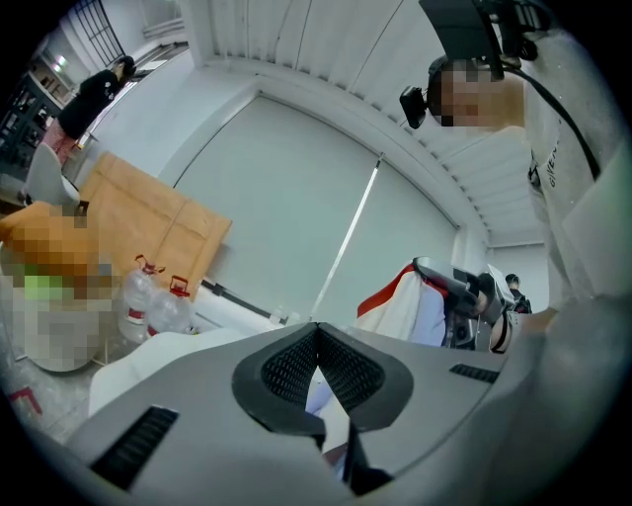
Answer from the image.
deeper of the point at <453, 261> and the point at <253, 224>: point at <453, 261>
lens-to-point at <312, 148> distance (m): 1.49
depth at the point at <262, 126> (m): 1.36
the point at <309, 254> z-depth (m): 1.40
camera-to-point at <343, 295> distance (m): 1.46
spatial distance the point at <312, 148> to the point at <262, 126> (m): 0.65
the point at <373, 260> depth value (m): 1.57
